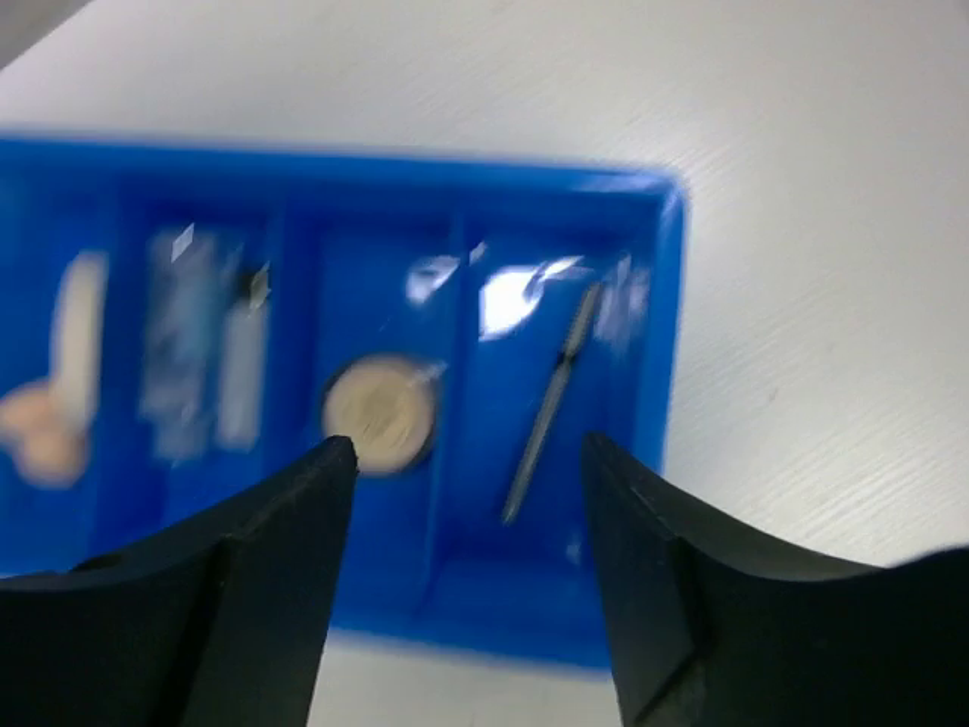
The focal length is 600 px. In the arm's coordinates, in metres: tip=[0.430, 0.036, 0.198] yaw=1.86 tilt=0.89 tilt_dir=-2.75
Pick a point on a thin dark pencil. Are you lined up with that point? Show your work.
Thin dark pencil: at (548, 405)
Spot straight below the gripper: (517, 409)
Gap right in the image ≈ 0.016 m
Gap up in the image ≈ 0.002 m
Image right, in the arm's axes = (cos(yaw), sin(yaw)) = (cos(1.86), sin(1.86)) = (-0.285, 0.958)
Image up, in the arm's axes = (-sin(yaw), cos(yaw)) = (-0.958, -0.285)
Move = gap right × image right + gap up × image up = 0.016 × (-0.285, 0.958) + 0.002 × (-0.958, -0.285) = (-0.006, 0.015) m
Goal = tip + move = (0.430, 0.036) + (-0.006, 0.015) = (0.424, 0.051) m
Length of the move = √((-0.006)² + 0.015²) = 0.016 m
Lined up (within 0.02 m)? 0.016 < 0.02, so yes
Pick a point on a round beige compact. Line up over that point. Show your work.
Round beige compact: at (377, 414)
Spot straight below the gripper: (517, 409)
Gap right in the image ≈ -0.065 m
Gap up in the image ≈ -0.001 m
Image right, in the arm's axes = (cos(yaw), sin(yaw)) = (cos(1.86), sin(1.86)) = (-0.285, 0.958)
Image up, in the arm's axes = (-sin(yaw), cos(yaw)) = (-0.958, -0.285)
Move = gap right × image right + gap up × image up = -0.065 × (-0.285, 0.958) + (-0.001) × (-0.958, -0.285) = (0.019, -0.062) m
Goal = tip + move = (0.430, 0.036) + (0.019, -0.062) = (0.449, -0.026) m
Length of the move = √(0.019² + (-0.062)²) = 0.065 m
Lined up already (within 0.02 m)? 0.065 ≥ 0.02, so no
